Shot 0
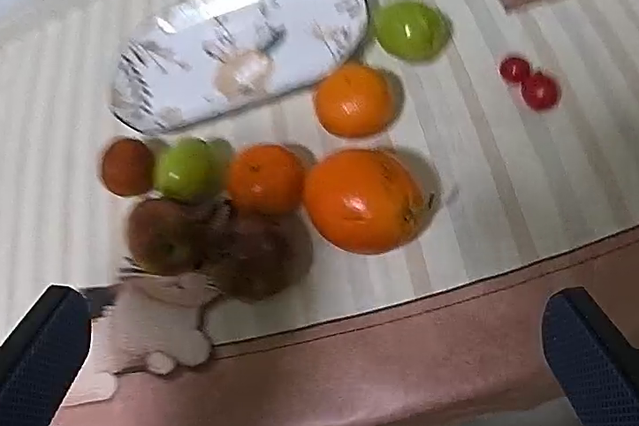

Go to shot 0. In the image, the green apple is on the left.
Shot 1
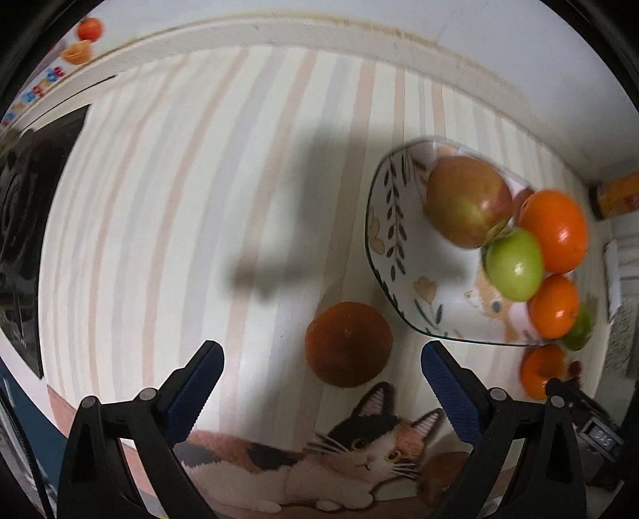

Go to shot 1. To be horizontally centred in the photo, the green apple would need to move left.
